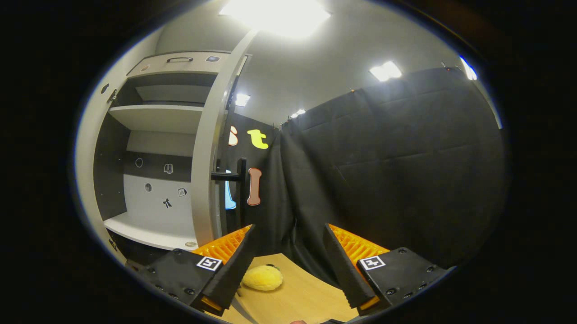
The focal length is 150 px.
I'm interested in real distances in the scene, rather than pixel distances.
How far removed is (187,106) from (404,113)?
105.0 centimetres

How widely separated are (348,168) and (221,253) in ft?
2.977

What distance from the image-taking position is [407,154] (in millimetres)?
574

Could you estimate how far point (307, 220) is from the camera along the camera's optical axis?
1003mm

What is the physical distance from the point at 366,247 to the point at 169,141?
757 millimetres

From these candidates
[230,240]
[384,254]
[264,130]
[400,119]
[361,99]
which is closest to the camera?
[384,254]

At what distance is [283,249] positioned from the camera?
1.038m

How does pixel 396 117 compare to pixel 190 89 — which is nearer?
pixel 190 89

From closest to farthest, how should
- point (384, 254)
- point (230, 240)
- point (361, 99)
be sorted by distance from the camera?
point (384, 254) → point (230, 240) → point (361, 99)

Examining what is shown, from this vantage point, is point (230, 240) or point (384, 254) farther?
point (230, 240)

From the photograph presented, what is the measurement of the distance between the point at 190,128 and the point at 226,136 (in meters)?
0.303

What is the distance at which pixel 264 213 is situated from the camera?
104.3cm

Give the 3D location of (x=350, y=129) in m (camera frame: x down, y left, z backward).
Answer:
(-0.279, -0.433, -0.885)

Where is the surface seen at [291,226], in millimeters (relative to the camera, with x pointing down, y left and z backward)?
(597, -33, -1115)

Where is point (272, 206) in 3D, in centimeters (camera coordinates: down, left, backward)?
(38.6, 13.0, -111.2)

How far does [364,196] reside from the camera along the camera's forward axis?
760 millimetres

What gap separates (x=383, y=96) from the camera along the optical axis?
2.255ft

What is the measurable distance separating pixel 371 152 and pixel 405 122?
0.310 meters

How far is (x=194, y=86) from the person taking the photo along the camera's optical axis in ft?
1.327

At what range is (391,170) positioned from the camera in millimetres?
649

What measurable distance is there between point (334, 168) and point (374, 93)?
689 mm

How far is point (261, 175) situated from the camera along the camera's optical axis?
111.1 cm

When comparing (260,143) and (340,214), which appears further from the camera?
(260,143)
